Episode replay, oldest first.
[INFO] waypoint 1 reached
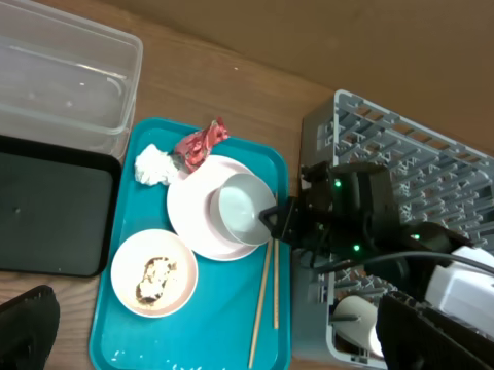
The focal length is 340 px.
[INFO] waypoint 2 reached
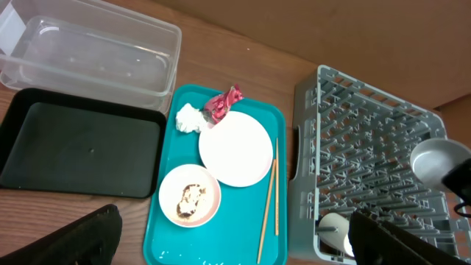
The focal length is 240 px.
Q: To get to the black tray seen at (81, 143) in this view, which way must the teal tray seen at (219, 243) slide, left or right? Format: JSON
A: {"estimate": "left"}
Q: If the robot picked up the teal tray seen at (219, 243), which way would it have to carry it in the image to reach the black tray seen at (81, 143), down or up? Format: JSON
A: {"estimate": "up"}
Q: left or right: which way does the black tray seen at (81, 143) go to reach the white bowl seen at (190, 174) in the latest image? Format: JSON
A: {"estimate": "right"}
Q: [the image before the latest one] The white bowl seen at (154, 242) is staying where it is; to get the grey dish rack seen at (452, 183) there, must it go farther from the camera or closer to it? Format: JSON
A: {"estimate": "closer"}
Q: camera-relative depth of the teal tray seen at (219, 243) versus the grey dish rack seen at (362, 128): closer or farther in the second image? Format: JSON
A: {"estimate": "closer"}
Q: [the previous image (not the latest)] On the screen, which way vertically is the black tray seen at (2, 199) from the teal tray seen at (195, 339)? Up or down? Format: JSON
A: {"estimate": "up"}
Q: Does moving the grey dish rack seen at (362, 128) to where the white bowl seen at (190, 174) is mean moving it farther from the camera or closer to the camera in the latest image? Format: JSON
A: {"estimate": "closer"}
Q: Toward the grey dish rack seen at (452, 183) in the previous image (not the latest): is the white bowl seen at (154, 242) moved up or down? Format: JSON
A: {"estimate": "up"}
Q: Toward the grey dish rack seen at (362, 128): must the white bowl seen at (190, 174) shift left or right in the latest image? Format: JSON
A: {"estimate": "right"}
